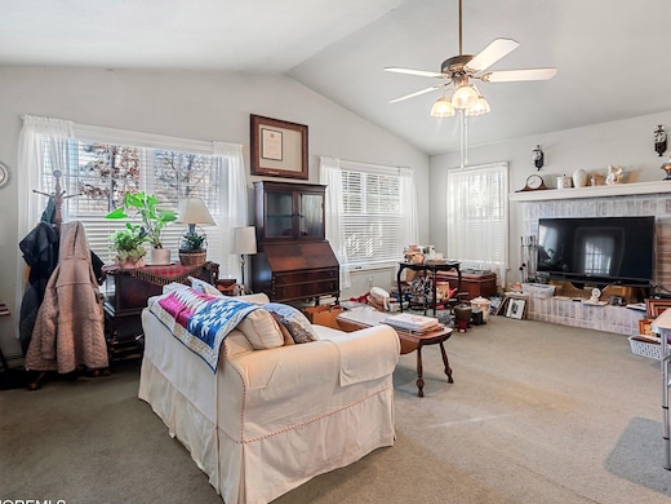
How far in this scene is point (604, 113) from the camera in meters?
4.57

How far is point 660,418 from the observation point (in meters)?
2.43

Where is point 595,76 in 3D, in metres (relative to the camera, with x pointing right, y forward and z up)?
(2.63, 3.92, 1.76)

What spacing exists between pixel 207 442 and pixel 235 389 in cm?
51

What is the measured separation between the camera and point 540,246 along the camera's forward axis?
5311mm

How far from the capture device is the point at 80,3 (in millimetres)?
2479

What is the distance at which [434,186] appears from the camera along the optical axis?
6829 millimetres

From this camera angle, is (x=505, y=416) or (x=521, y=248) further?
(x=521, y=248)

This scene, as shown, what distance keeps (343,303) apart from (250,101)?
8.99 feet

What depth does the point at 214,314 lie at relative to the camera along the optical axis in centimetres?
192

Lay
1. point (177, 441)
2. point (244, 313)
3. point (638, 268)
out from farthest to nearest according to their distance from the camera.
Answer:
point (638, 268)
point (177, 441)
point (244, 313)

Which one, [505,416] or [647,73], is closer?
[505,416]

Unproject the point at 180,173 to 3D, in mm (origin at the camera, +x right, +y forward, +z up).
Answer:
(-1659, 4328, 834)

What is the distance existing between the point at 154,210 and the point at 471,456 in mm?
3325

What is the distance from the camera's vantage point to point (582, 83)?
4.06m

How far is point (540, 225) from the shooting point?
533 cm

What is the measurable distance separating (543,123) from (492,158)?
96 centimetres

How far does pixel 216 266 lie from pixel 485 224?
4.12 meters

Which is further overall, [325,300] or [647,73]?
[325,300]

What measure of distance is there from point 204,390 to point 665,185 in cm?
498

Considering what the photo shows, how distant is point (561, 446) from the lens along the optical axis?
2.18 metres

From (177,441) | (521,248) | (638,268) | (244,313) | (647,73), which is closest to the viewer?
(244,313)

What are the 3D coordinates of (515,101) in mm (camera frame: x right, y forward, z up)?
(2154, 4671, 1793)
